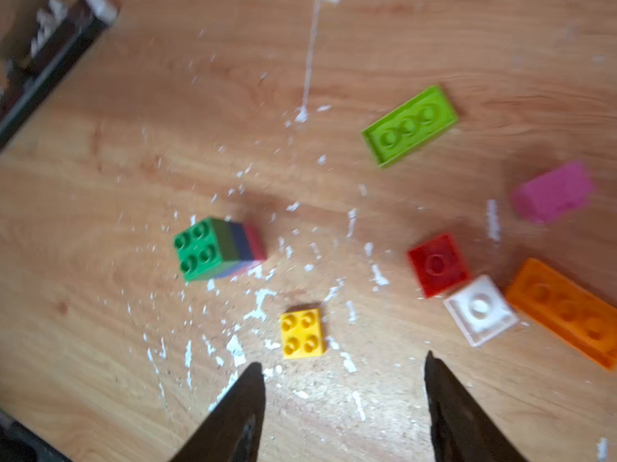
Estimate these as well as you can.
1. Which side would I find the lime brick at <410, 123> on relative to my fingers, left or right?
right
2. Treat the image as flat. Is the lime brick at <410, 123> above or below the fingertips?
Above.
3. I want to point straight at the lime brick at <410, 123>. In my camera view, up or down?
up
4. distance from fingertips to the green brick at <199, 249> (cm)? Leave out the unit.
13.9
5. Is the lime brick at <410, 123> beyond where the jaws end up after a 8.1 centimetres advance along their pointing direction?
Yes.
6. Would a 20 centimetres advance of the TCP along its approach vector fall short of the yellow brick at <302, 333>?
No.
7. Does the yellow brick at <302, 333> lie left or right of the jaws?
left
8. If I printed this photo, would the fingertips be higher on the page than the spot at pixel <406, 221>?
No.
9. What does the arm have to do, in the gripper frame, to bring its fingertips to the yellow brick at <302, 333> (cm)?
left by 3.4 / down by 8.2 / forward by 9.0
